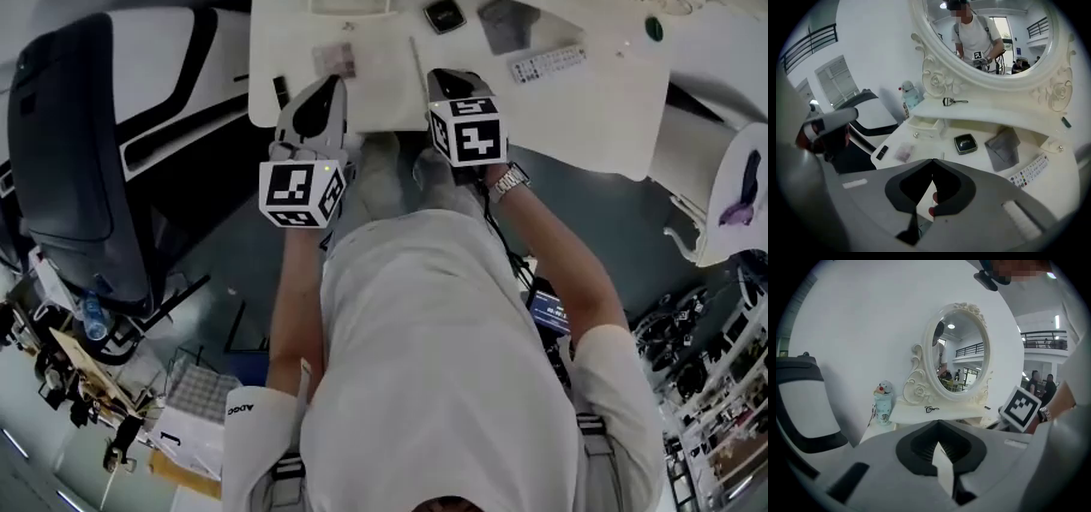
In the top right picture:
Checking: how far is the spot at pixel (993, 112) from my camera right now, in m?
approximately 0.198 metres
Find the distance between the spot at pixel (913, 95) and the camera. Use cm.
approximately 37.4 centimetres
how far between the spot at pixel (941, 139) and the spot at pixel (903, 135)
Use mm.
approximately 210 millimetres
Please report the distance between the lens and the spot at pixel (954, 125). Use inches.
approximately 13.0 inches
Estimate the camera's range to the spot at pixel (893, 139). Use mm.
approximately 369 millimetres
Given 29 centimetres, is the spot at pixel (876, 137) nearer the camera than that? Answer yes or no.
no
